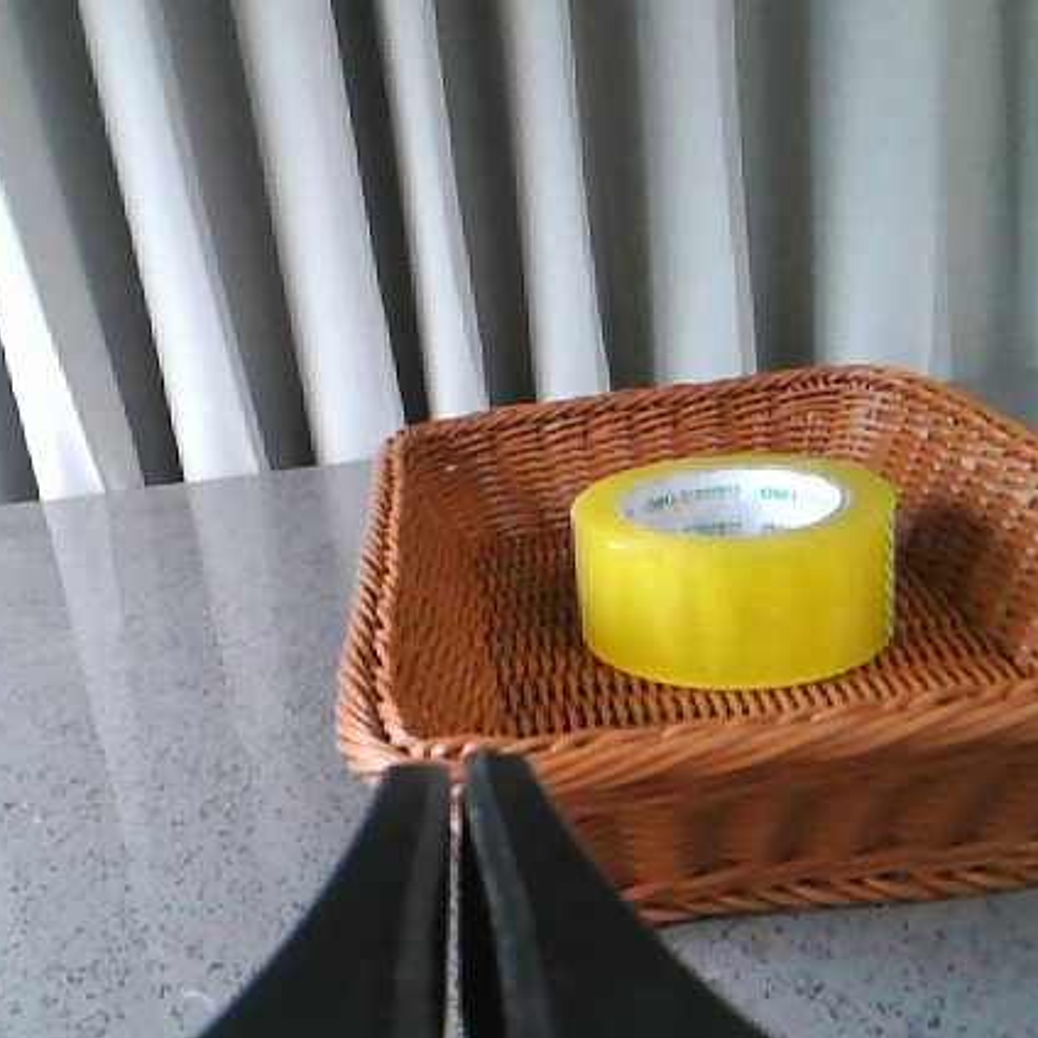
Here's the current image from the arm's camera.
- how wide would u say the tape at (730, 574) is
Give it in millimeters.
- About 107 mm
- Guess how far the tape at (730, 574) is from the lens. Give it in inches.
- About 15.0 in
